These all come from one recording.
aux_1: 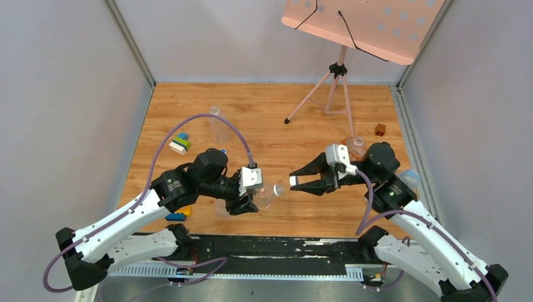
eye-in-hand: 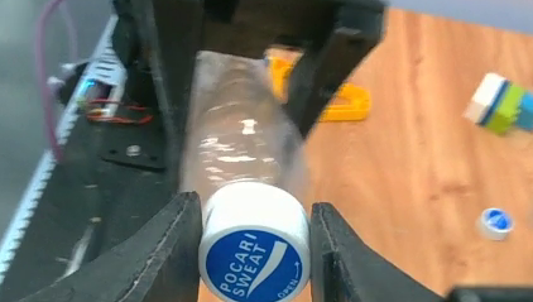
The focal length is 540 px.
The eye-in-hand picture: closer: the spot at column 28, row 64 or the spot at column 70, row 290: the spot at column 70, row 290
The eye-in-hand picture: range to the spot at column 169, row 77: 24.6cm
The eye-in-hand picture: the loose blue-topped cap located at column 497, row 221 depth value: 54.5cm
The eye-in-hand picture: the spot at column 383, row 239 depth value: 52.7cm
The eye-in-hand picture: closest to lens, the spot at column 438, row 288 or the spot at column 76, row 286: the spot at column 76, row 286
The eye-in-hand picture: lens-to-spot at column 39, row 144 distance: 53.8cm
